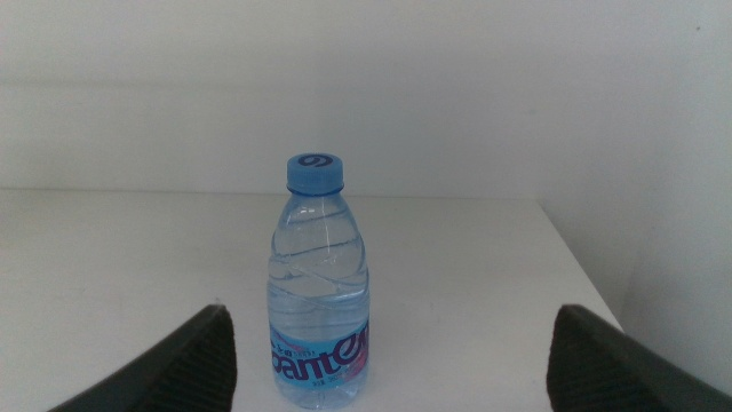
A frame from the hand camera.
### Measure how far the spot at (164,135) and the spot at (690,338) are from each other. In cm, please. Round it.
64

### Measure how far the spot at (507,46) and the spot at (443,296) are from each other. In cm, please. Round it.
30

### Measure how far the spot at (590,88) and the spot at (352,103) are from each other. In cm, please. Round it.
28

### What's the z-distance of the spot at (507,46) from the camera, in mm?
584

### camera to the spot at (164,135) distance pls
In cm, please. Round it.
63

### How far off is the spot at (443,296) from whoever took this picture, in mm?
477

